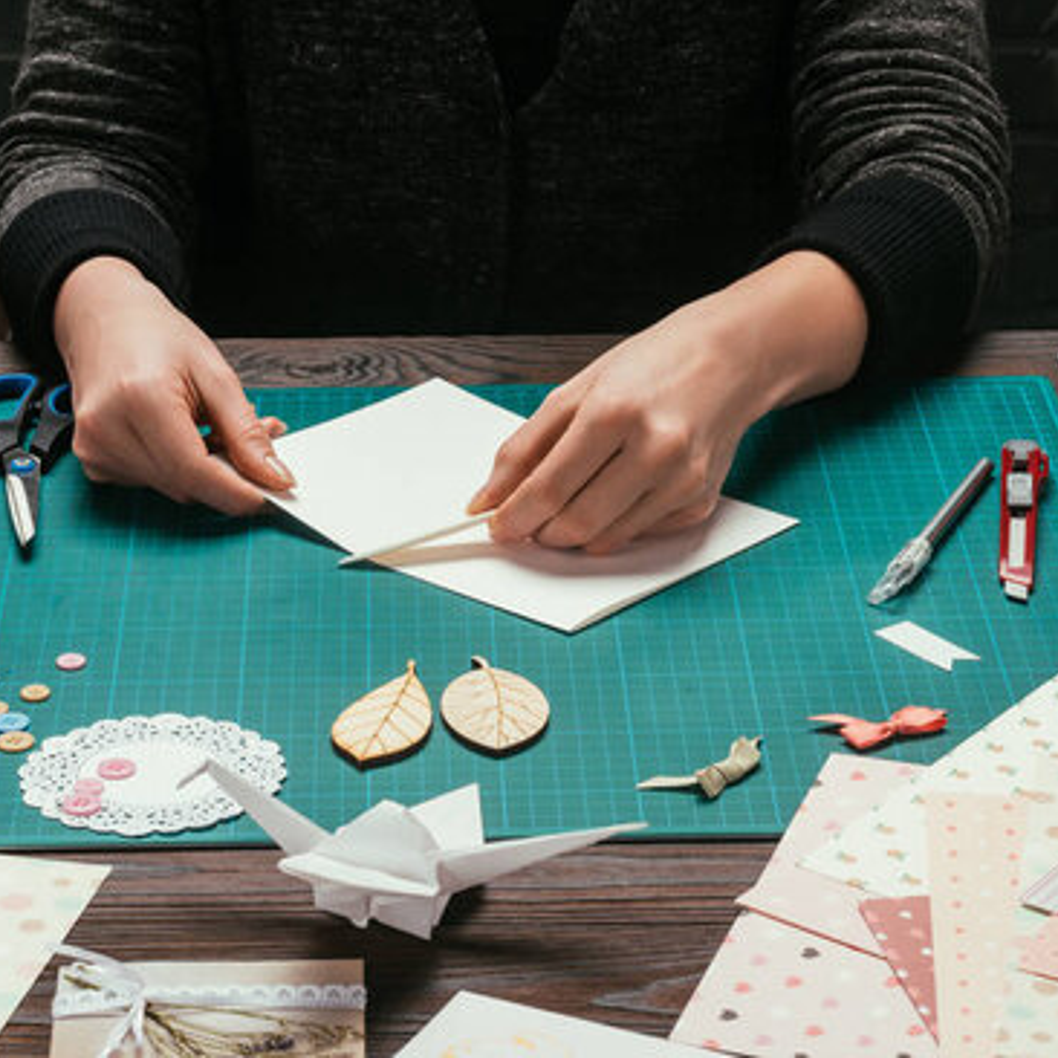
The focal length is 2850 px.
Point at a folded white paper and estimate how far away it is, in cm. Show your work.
Pixel: (435, 489)
Edge pixels: (278, 449), (793, 524)
Apparent size = √((793 - 278)² + (524 - 449)²) = 520 px
Physical size ≈ 22.9 cm
Distance from the camera = focal length · physical size / apparent size = 2850 · 22.9 / 520 = 125.5 cm
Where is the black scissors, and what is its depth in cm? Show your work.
Pixel: (21, 437)
Edge pixels: (13, 374), (30, 544)
Apparent size = √((30 - 13)² + (544 - 374)²) = 171 px
Physical size ≈ 7.9 cm
Distance from the camera = focal length · physical size / apparent size = 2850 · 7.9 / 171 = 131.7 cm
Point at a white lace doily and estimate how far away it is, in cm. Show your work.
Pixel: (148, 773)
Edge pixels: (21, 784), (281, 761)
Apparent size = √((281 - 21)² + (784 - 761)²) = 261 px
Physical size ≈ 9.9 cm
Distance from the camera = focal length · physical size / apparent size = 2850 · 9.9 / 261 = 108.1 cm
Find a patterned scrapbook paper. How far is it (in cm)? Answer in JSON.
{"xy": [1016, 755], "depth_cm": 108.0}
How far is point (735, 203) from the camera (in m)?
1.615
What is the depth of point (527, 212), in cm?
158.3
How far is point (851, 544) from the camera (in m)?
1.225
